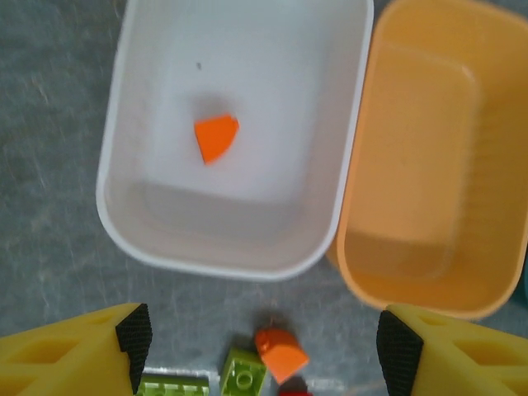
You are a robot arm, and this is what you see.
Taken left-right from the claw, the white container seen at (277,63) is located 11 mm right.
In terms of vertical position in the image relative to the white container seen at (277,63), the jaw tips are further down.
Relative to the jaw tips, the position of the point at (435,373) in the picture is lower.
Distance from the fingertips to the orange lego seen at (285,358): 194 mm.
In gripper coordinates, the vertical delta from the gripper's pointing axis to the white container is 55 mm up.
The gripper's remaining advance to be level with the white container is 237 mm.
